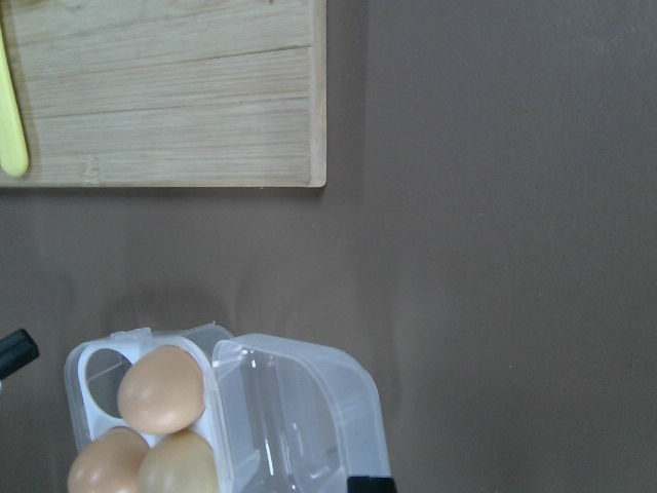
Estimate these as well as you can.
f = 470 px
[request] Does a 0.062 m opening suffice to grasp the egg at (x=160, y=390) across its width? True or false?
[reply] true
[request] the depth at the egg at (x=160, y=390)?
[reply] 23.5 cm
